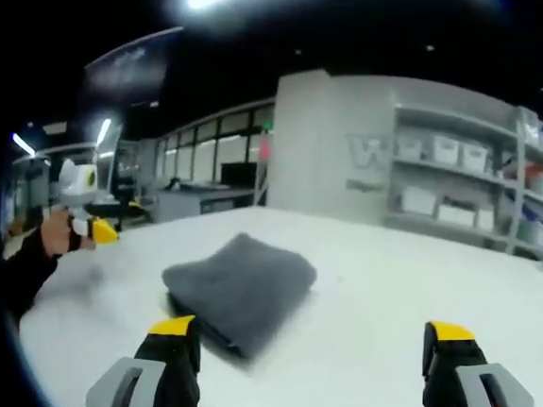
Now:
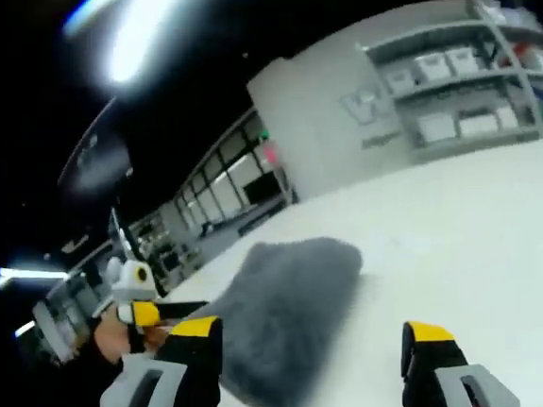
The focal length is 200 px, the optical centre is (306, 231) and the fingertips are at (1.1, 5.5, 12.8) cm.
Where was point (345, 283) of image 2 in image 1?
[298, 292]
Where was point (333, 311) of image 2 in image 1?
[285, 308]
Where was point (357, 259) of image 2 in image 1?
[313, 278]
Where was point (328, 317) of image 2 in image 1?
[281, 311]
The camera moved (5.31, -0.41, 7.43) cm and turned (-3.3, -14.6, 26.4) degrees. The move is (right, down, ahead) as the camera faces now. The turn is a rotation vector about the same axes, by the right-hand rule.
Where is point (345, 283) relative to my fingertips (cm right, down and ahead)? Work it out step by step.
Match in image 1: (298, 292)
Lens distortion: small
Corrected for the turn = (298, 292) rotated by (3.3, 14.6, -26.4) degrees = (374, 267)
Parallax in x = 374 − 345 = 29 px
Pixels from centre = 374 − 306 = 68 px
Depth = (focal length × move right − pixels from centre × move ahead) ÷ parallax = (200 × 5.31 − 68 × 7.43) ÷ 29 = (1062 − 505.24) ÷ 29 = 556.76 ÷ 29 = 19.2 cm
Right of the camera ≈ 3.8 cm
Down from the camera ≈ 5.1 cm
From the fingertips = (right, down, depth) − fingertips = (3.8, 5.1, 19.2) − (1.1, 5.5, 12.8) = (2.7, -0.4, 6.4) cm
Between the fingers? no
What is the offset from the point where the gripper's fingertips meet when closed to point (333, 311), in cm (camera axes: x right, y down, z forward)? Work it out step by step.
Match in image 1: (285, 308)
Lens distortion: small
Corrected for the turn = (285, 308) rotated by (3.3, 14.6, -26.4) degrees = (369, 287)
Parallax in x = 369 − 333 = 36 px
Pixels from centre = 369 − 306 = 63 px
Depth = (focal length × move right − pixels from centre × move ahead) ÷ parallax = (200 × 5.31 − 63 × 7.43) ÷ 36 = (1062 − 468.09) ÷ 36 = 593.91 ÷ 36 = 16.5 cm
Right of the camera ≈ 2.4 cm
Down from the camera ≈ 6.9 cm
From the fingertips = (right, down, depth) − fingertips = (2.4, 6.9, 16.5) − (1.1, 5.5, 12.8) = (1.3, 1.4, 3.7) cm
Between the fingers? no
